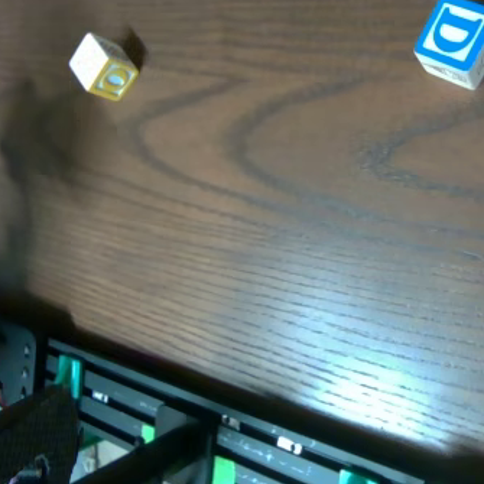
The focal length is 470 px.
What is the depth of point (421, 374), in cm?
25.6
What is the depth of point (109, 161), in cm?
36.1
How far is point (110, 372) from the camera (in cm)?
34.3
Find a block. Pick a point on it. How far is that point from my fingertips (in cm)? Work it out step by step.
Where the fingertips would meet: at (296, 420), depth ≈ 9.5 cm
Block: at (101, 64), depth ≈ 32.1 cm
Ahead = object depth − fingertip depth = 32.1 − 9.5 = 22.6 cm
Right of the fingertips ≈ -13.5 cm
Down from the fingertips ≈ -16.1 cm
Total distance = √(ahead² + right² + down²) = √(22.6² + (-13.5)² + (-16.1)²) = 30.9 cm
